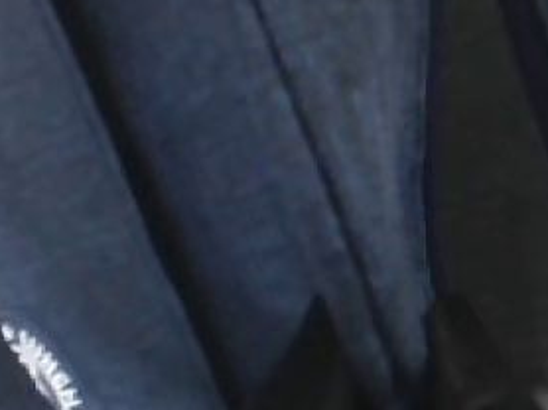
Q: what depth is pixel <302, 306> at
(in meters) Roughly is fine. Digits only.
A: 0.11
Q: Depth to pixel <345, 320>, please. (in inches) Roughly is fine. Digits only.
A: 4
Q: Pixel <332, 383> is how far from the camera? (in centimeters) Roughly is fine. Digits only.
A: 10
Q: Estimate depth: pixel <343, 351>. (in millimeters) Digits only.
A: 103
